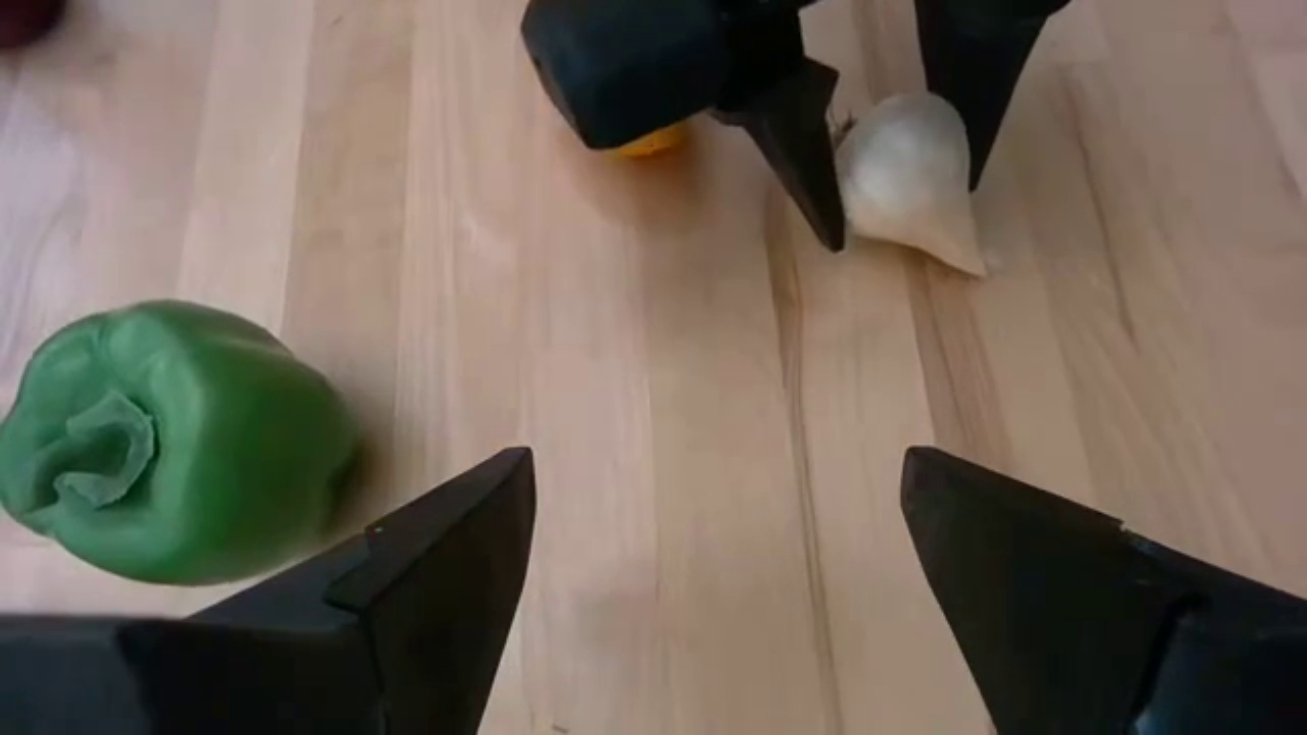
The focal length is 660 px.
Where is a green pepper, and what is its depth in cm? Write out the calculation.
Location: (178, 435)
Edge pixels: (120, 574), (231, 315)
Span in the image = sqrt((231 - 120)^2 + (574 - 315)^2) = 282 px
True span: about 7.3 cm
Distance from the camera = focal length * true span / span in the image = 660 * 7.3 / 282 = 17.1 cm
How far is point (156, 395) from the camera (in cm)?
16.5
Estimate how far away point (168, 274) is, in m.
0.26
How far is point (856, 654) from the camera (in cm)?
20.2
